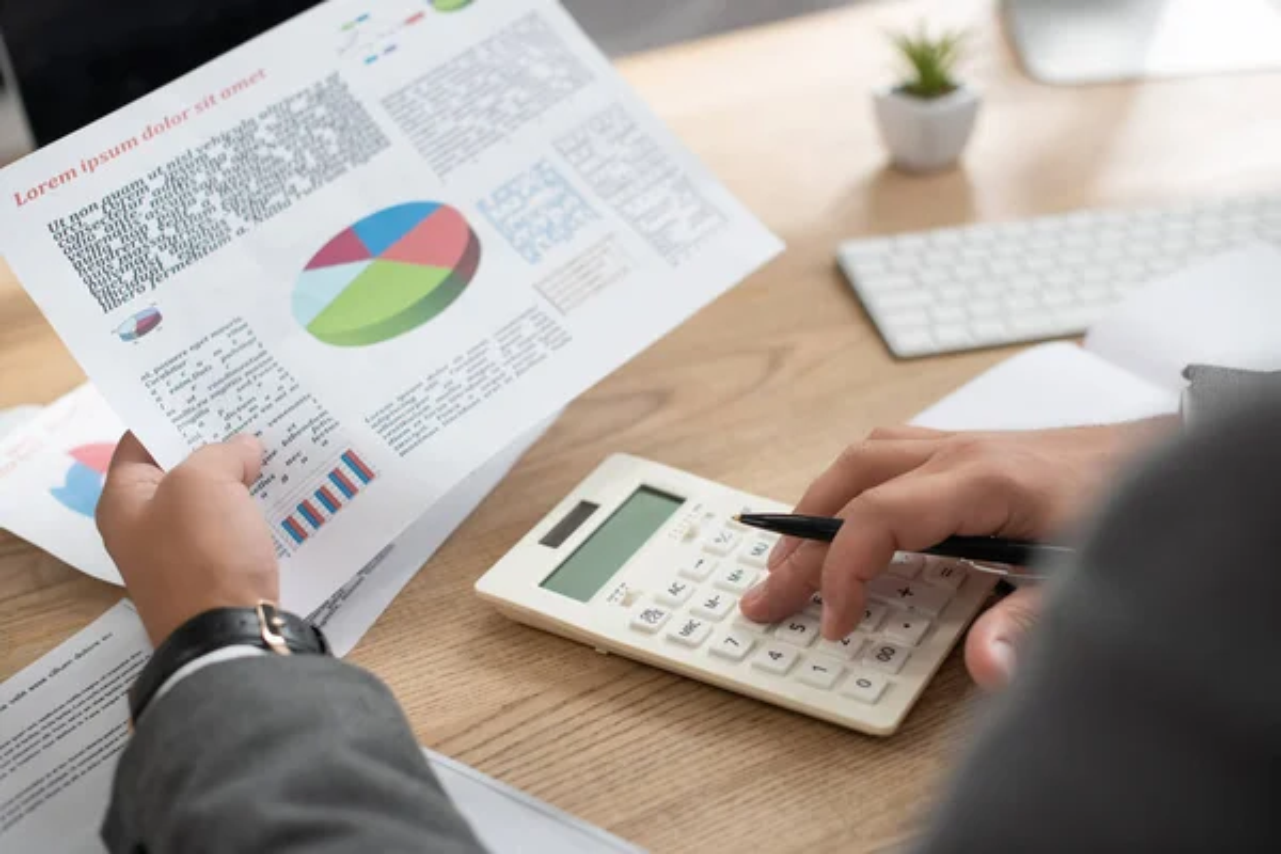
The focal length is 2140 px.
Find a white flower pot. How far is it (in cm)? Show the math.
Position in the image: (925, 127)
Edges: (882, 133), (976, 116)
Span in pixels = √((976 - 882)² + (133 - 116)²) = 96 px
Actual span ≈ 5.4 cm
Distance from the camera = focal length × actual span / span in pixels = 2140 × 5.4 / 96 = 120.4 cm
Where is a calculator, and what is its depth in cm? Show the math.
Position in the image: (694, 583)
Edges: (519, 545), (942, 656)
Span in pixels = √((942 - 519)² + (656 - 545)²) = 437 px
Actual span ≈ 17.3 cm
Distance from the camera = focal length × actual span / span in pixels = 2140 × 17.3 / 437 = 84.7 cm
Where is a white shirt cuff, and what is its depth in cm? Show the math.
Position in the image: (206, 662)
Edges: (152, 699), (261, 647)
Span in pixels = √((261 - 152)² + (699 - 647)²) = 121 px
Actual span ≈ 4.3 cm
Distance from the camera = focal length × actual span / span in pixels = 2140 × 4.3 / 121 = 76.0 cm
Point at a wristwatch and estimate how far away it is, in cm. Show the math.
Position in the image: (220, 637)
Edges: (129, 690), (308, 622)
Span in pixels = √((308 - 129)² + (690 - 622)²) = 191 px
Actual span ≈ 7.0 cm
Distance from the camera = focal length × actual span / span in pixels = 2140 × 7.0 / 191 = 78.4 cm
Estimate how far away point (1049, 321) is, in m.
1.052
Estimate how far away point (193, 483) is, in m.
0.832
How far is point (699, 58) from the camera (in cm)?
141.2
